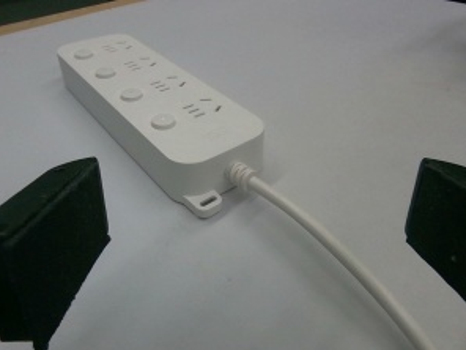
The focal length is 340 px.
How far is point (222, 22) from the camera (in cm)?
45.2
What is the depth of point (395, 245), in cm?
18.3
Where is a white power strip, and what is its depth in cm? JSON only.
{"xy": [158, 106], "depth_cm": 22.7}
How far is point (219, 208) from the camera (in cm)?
19.5
